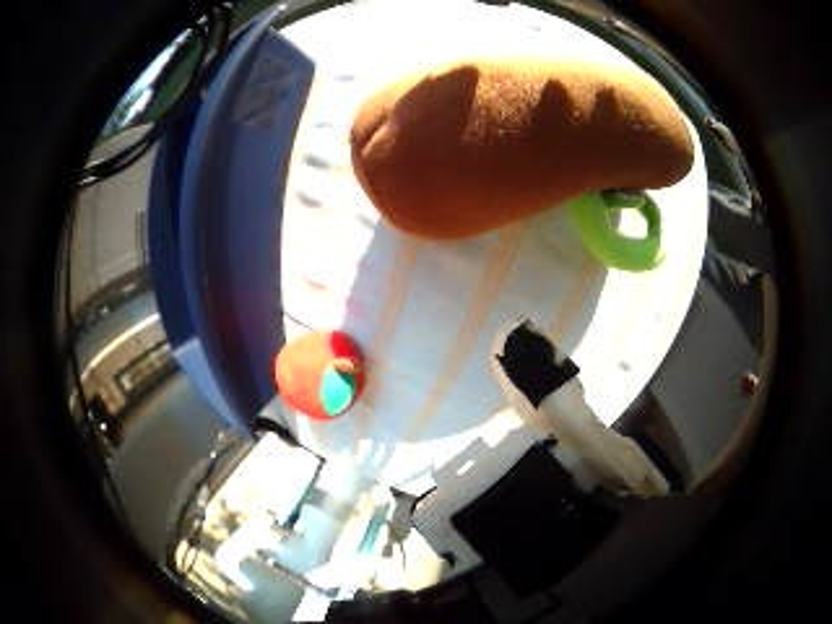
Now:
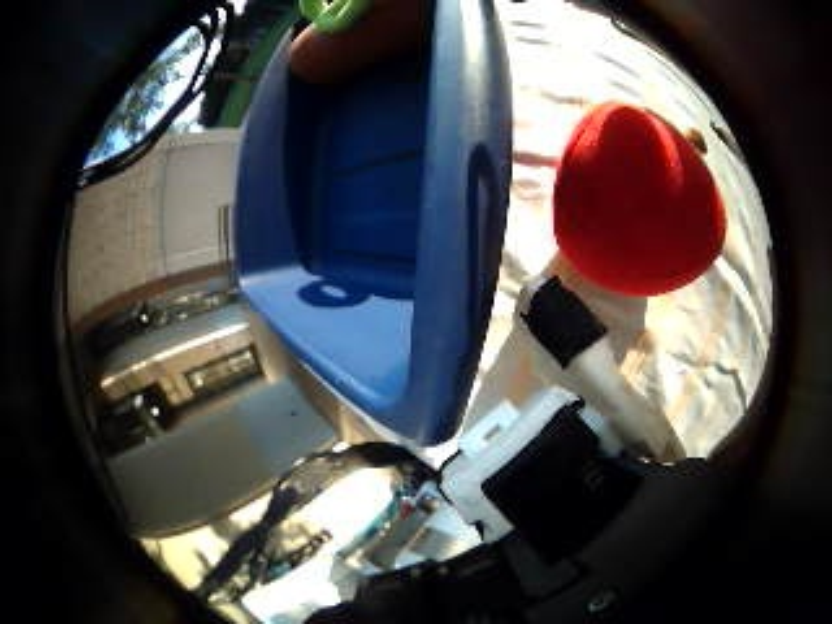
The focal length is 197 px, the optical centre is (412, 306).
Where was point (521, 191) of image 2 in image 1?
[291, 334]
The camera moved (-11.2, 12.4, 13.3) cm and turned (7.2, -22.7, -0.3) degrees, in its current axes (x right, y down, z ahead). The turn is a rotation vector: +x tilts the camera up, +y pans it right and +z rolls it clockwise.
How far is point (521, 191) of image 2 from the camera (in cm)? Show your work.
Match in image 1: (291, 334)
Lens distortion: too large to triangulate
Estimated depth ≈ 9.5 cm
